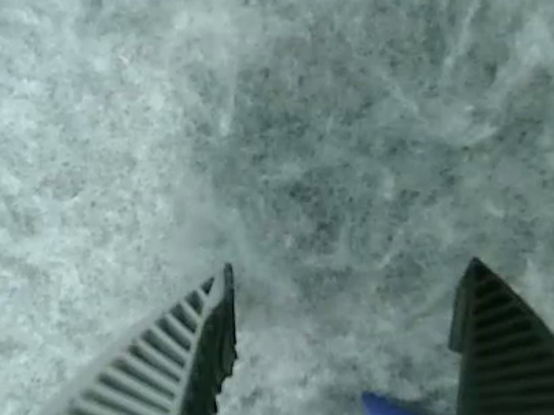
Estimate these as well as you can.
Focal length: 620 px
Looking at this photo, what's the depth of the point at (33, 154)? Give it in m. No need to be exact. 0.13 m
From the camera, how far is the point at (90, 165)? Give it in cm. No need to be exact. 13 cm
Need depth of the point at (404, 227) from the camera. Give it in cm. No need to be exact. 13 cm
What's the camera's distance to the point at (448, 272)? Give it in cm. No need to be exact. 13 cm
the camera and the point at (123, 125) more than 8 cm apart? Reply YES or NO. YES
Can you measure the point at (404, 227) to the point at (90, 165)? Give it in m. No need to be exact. 0.07 m
